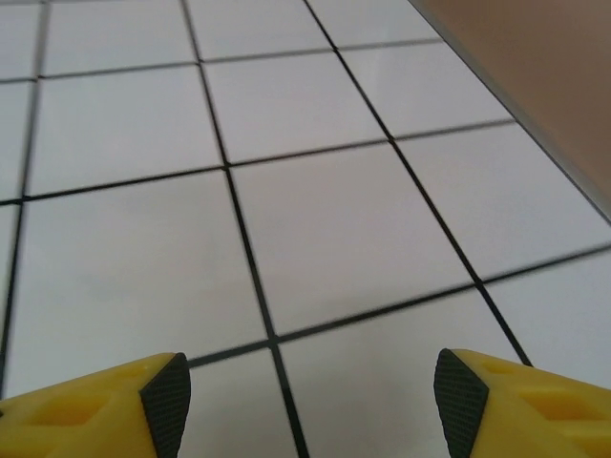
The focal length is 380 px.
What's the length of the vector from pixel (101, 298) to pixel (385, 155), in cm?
around 16.7 centimeters
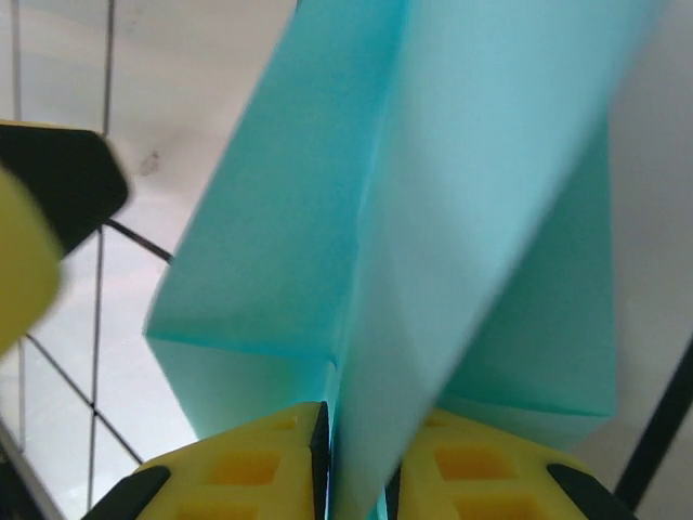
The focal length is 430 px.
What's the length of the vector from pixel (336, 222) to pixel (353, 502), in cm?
around 6.3 centimeters
